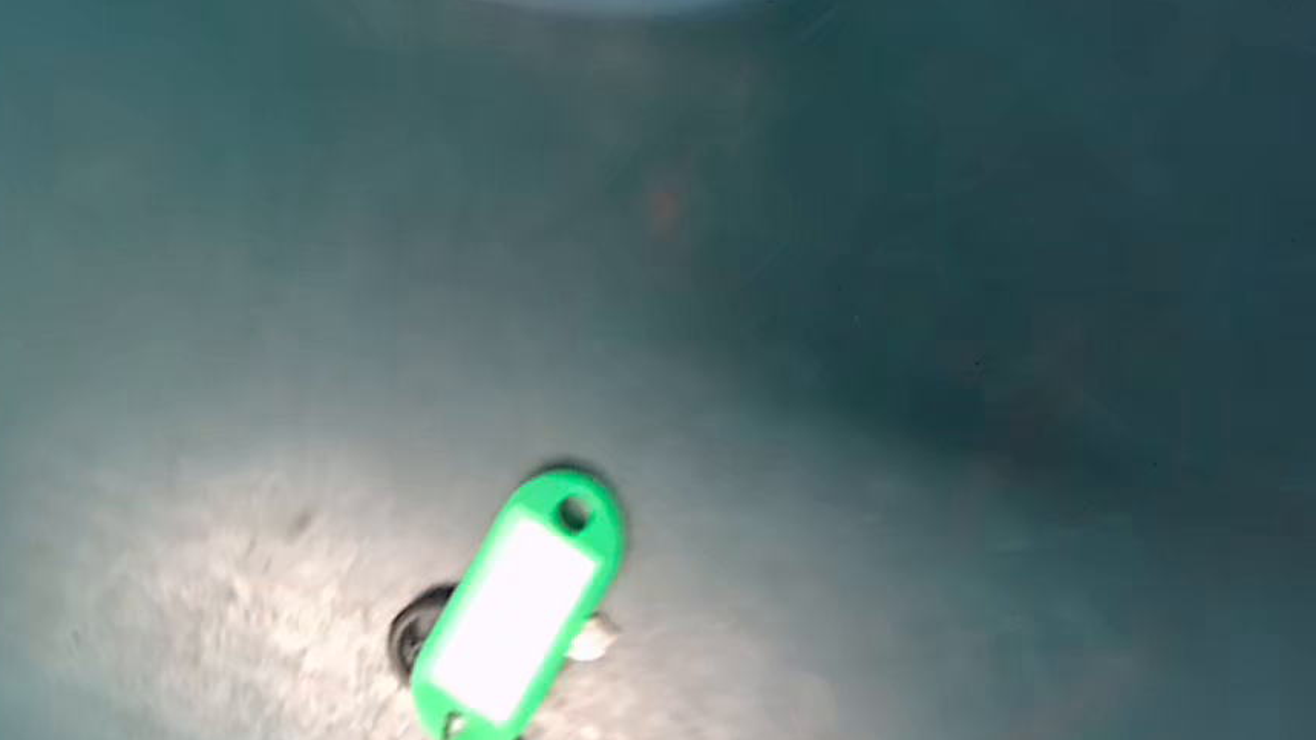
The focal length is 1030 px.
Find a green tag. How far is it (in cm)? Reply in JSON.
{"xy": [526, 601], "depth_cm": 18.2}
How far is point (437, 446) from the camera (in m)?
0.191
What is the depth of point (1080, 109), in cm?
16.5
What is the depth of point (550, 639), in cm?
18.2
